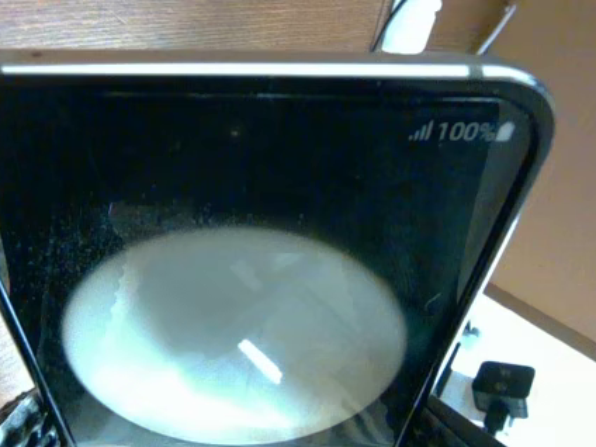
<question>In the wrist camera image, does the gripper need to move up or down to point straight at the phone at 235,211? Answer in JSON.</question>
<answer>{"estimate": "up"}</answer>
